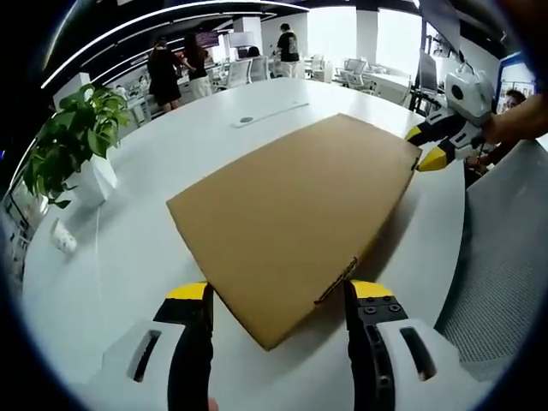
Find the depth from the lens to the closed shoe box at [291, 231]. 0.123 metres
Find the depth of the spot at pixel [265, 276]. 0.103 metres
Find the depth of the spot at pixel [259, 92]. 0.732 metres
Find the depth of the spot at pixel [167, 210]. 0.274 metres
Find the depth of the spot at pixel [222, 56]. 3.817 metres
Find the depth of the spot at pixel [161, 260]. 0.210 metres
